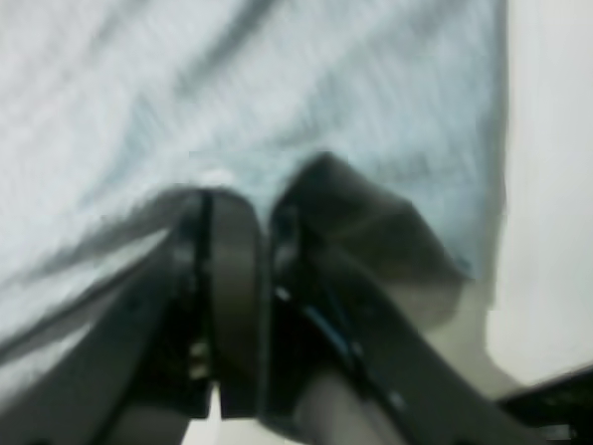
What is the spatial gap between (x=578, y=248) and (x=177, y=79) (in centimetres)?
16.2

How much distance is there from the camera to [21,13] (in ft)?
0.911

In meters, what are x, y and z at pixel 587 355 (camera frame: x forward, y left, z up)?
(0.177, -0.095, -0.044)

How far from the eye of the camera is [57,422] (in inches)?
2.39

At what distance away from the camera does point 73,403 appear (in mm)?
64

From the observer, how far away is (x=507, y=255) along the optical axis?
0.612 feet

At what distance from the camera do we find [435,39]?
0.203m

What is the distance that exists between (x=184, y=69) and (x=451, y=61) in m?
0.103

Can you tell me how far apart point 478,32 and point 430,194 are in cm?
6.3

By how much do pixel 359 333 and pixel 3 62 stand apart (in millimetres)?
269

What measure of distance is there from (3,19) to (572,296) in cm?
29.2

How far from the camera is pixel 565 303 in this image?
7.14 inches

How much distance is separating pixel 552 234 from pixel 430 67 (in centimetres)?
7.3

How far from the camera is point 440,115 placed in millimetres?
192

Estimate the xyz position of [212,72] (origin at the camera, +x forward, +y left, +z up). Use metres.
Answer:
(0.220, 0.034, 0.059)

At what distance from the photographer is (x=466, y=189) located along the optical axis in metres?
0.185

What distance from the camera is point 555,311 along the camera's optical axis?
18.2 centimetres

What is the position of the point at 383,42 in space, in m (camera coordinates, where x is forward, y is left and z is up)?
(0.208, -0.032, 0.067)
